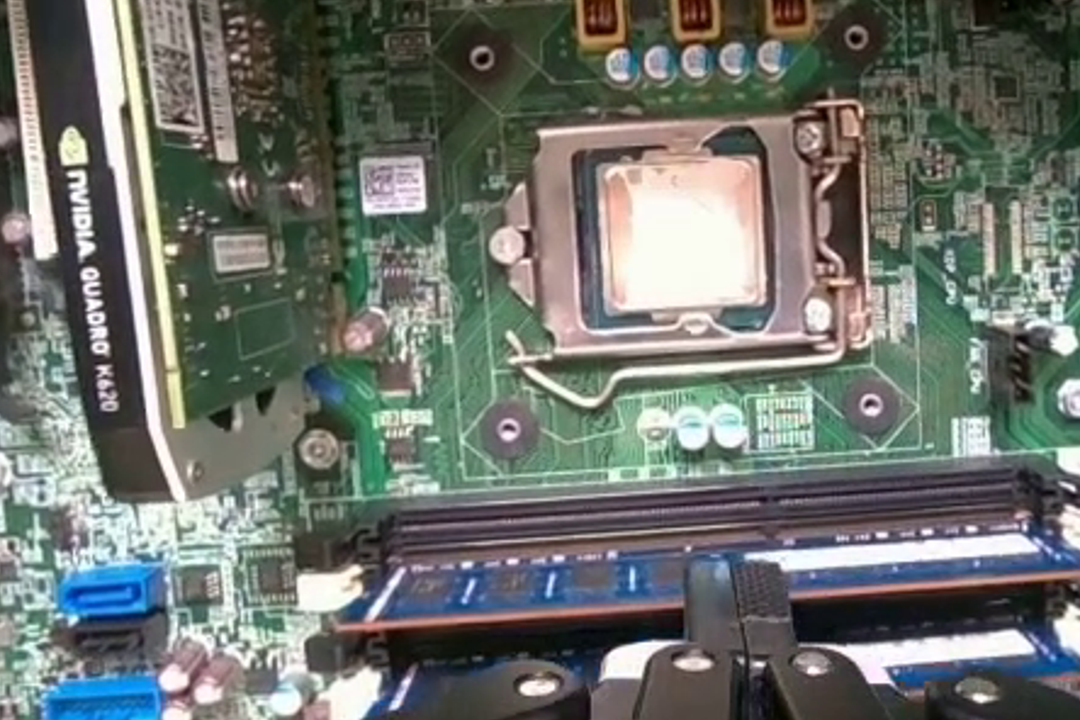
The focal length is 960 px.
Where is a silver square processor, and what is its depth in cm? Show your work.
Location: (677, 234)
Edge pixels: (598, 235), (761, 225)
Size in the image = sqrt((761 - 598)^2 + (235 - 225)^2) = 163 px
Actual size: about 3.2 cm
Distance = focal length * actual size / size in the image = 960 * 3.2 / 163 = 18.8 cm
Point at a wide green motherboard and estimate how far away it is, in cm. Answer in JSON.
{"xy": [896, 220], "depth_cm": 19.7}
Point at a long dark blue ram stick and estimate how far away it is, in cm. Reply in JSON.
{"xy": [623, 580], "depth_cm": 18.3}
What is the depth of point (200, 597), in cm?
19.8
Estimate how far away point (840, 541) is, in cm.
18.7
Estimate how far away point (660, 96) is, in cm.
19.1
